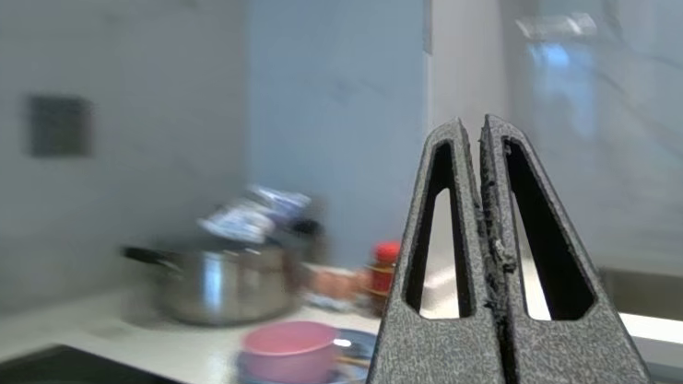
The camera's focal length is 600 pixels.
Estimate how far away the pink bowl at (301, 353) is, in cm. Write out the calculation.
Physical span ≈ 10.5 cm
Edge pixels: (243, 353), (336, 353)
Span in pixels = 336 − 243 = 93 px
Distance from the camera = focal length × physical span ÷ span in pixels = 600 × 10.5 ÷ 93 = 67.7 cm
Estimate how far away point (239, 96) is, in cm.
119.1
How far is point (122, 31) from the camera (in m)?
0.953
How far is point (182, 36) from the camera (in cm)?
105.7
